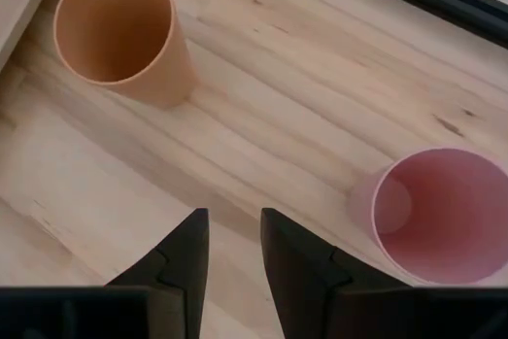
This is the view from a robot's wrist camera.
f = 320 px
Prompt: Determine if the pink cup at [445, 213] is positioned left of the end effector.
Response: no

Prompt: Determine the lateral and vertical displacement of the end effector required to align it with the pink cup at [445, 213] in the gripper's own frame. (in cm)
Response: Move the gripper 17 centimeters to the right and 6 centimeters down.

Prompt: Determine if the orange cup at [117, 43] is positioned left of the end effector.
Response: yes

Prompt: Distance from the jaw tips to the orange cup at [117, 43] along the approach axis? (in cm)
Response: Roughly 19 centimeters.

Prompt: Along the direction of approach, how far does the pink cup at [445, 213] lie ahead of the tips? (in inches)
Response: Close to 4 inches.

